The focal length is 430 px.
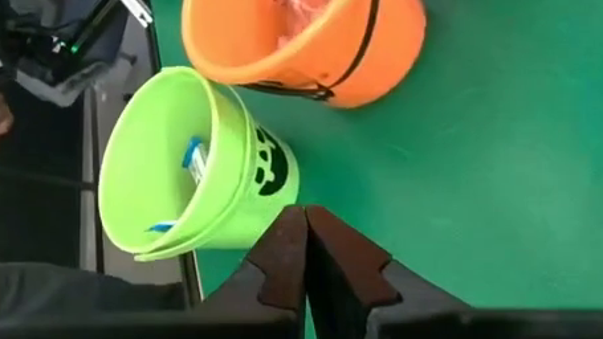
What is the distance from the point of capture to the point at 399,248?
0.31 m

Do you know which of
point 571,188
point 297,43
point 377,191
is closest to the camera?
point 297,43

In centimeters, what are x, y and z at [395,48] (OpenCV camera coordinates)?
(6.0, -7.8, 27.9)

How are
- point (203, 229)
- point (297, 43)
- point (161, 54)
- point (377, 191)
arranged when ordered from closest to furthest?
1. point (297, 43)
2. point (203, 229)
3. point (377, 191)
4. point (161, 54)

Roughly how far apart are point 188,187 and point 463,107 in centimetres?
25.2

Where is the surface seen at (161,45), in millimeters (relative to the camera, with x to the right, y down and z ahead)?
(-202, -178, 595)

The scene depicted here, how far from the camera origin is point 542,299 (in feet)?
0.82

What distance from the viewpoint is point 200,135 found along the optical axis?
398 millimetres

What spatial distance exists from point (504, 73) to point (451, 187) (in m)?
0.09

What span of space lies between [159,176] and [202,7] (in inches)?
6.47

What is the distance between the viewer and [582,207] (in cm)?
25.2

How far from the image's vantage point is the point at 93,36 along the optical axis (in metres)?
0.77

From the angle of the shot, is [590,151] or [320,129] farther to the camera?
[320,129]

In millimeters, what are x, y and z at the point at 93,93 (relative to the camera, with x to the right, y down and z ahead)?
(-1311, -479, 2585)

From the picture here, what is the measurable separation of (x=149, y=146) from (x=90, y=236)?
206.0cm

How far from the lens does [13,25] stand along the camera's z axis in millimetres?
730

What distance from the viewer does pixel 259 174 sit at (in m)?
0.33

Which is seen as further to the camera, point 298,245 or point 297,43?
point 297,43

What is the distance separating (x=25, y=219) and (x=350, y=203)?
2.19 metres

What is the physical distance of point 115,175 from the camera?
367mm

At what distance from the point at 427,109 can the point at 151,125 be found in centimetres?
23.6

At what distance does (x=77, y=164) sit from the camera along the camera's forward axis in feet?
7.72

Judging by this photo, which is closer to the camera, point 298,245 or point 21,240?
point 298,245
